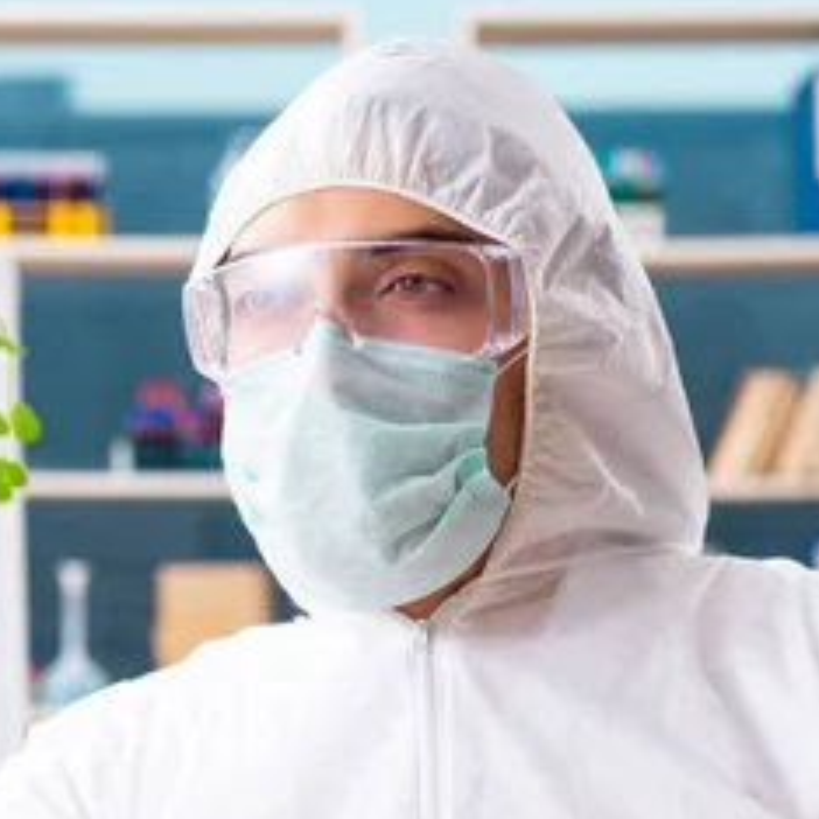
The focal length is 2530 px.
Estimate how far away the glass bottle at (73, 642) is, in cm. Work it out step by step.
Edges: (81, 558), (54, 710)
Actual span ~ 29.0 cm
Apparent span = sqrt((81 - 54)**2 + (710 - 558)**2) = 154 px
Distance from the camera = focal length * actual span / apparent span = 2530 * 29.0 / 154 = 476.4 cm
